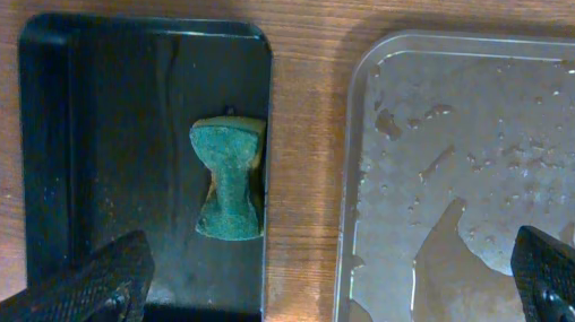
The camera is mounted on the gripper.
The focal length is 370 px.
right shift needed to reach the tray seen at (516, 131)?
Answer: yes
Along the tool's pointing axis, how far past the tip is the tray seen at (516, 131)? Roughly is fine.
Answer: Estimated 19 cm.
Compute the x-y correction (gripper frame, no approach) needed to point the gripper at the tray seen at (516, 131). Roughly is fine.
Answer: Move 14 cm to the right and 6 cm down.
